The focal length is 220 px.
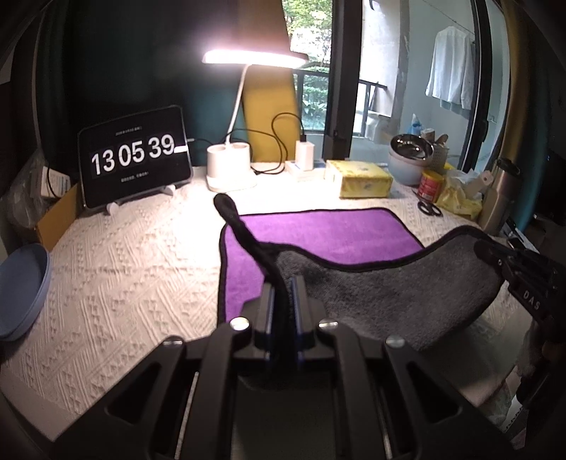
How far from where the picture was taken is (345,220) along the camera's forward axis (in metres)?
0.34

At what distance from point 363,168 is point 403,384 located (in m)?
0.43

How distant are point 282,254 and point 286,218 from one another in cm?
19.4

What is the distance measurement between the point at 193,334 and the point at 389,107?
2.54 meters

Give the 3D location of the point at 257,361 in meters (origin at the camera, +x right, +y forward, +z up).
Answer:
(-0.009, 0.067, -0.047)

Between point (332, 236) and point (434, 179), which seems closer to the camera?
point (332, 236)

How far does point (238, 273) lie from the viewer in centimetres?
24.4

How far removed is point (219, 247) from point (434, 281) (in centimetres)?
25.6

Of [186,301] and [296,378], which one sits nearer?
[296,378]

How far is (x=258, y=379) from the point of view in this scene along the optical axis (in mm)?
93

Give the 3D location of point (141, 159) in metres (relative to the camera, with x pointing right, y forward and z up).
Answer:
(-0.288, 0.361, 0.144)

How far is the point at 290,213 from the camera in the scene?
1.169 ft

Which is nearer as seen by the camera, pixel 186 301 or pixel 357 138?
pixel 186 301

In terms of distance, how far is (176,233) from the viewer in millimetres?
301

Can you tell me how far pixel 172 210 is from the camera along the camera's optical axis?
35.0 cm

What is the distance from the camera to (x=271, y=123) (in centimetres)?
44.8

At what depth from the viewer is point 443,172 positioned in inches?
18.50
